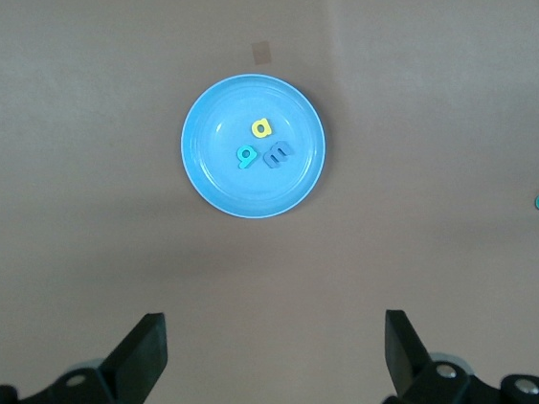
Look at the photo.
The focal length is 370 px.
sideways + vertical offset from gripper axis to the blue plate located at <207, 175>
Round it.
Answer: Left 12 cm and up 3 cm
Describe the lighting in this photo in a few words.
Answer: Soft, slightly dim indoor lighting.
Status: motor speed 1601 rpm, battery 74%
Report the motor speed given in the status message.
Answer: The motor speed is 1601 rpm.
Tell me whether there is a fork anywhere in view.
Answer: No, there is no fork in view.
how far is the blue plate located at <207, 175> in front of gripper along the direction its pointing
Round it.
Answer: 37 cm
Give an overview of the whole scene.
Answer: A round blue plate holding a few small, colourful letter shapes sits on a plain greyish-beige surface. Two dark gripper fingers reach in from the bottom corners, and a small brownish square mark is visible just above the plate.
